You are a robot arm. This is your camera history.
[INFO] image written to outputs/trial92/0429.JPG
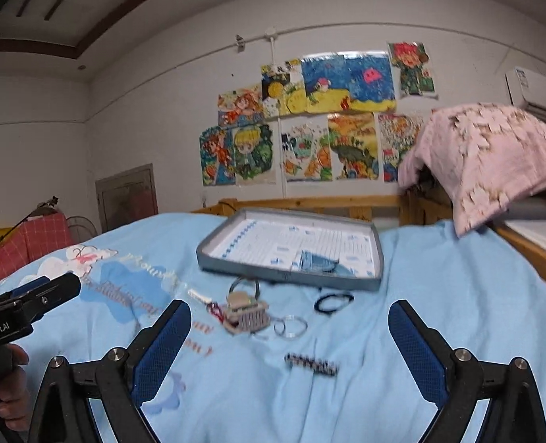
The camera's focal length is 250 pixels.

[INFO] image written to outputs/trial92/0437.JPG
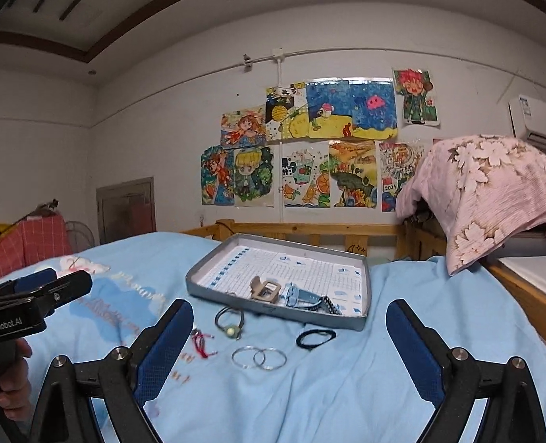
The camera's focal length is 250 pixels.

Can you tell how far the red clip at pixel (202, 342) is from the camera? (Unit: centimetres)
32.4 cm.
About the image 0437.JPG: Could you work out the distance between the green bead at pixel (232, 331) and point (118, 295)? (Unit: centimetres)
24.1 cm.
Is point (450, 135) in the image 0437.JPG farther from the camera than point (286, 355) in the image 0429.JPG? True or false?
True.
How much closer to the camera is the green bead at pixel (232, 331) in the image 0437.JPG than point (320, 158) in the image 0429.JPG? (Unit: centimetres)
92.4 cm.
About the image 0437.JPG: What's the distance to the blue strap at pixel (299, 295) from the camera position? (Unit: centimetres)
42.6 cm.
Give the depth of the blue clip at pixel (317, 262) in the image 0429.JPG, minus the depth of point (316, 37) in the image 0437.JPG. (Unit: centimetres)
-76.1 cm.
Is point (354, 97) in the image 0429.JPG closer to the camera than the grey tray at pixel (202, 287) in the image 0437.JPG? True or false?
False.
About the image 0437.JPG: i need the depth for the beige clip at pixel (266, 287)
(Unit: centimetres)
44.4 cm.
